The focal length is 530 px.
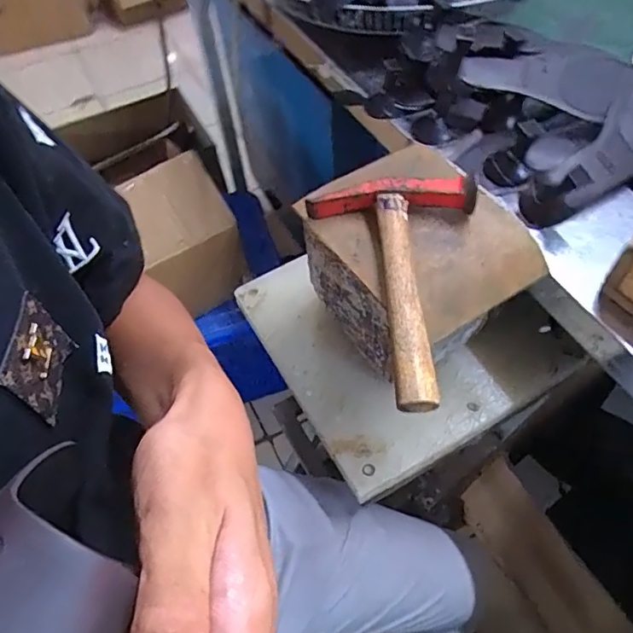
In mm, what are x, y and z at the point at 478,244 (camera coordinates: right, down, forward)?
(137, -61, 447)

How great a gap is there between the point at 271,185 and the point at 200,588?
4.306 feet

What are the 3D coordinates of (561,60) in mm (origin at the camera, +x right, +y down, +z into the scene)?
(281, -292, 602)

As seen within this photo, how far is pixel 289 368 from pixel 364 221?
0.184 m

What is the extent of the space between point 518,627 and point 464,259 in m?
0.862

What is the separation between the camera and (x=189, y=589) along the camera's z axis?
15.8cm

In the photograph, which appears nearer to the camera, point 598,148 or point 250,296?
point 598,148

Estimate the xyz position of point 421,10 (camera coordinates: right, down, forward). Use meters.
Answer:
(0.115, -0.337, 0.580)

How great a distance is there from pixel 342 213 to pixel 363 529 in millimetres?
331

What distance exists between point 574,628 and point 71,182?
0.862 meters

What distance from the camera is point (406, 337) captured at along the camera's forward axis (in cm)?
38.4

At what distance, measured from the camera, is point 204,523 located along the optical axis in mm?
173

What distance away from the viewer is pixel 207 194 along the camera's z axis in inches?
36.54

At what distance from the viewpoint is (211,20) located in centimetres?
111.7

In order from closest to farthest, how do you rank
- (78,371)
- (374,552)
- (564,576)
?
(78,371) < (374,552) < (564,576)

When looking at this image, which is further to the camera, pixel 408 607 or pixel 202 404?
pixel 408 607

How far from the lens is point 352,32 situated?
2.118 ft

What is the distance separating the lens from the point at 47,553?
14.7 cm

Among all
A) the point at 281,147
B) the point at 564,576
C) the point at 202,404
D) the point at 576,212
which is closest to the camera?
the point at 202,404

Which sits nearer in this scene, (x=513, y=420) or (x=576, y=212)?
(x=576, y=212)

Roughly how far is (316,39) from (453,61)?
216 mm

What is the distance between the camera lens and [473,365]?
55.0cm

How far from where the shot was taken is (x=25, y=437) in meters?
0.239
